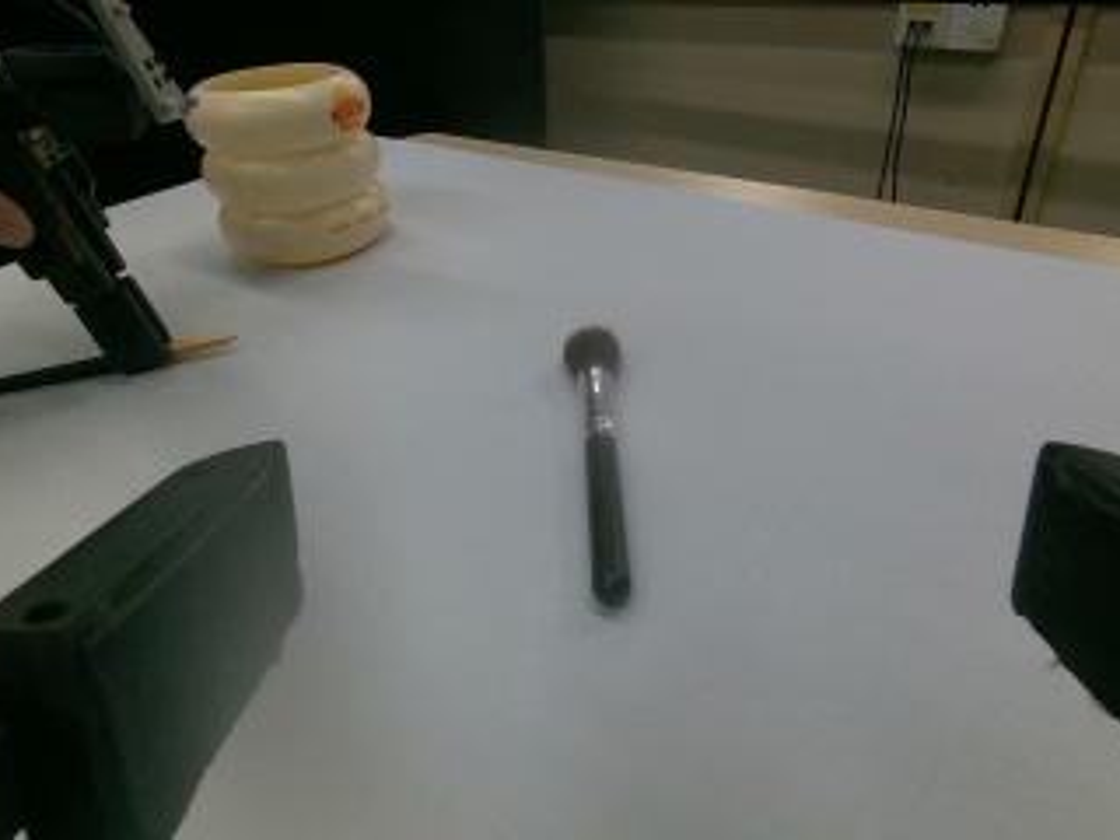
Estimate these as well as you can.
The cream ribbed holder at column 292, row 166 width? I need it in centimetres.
9.8 cm.
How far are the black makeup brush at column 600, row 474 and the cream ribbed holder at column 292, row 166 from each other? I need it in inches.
10.9 in.
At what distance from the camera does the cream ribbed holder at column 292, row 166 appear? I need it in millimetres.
416 mm.
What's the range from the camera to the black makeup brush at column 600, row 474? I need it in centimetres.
25.9 cm.
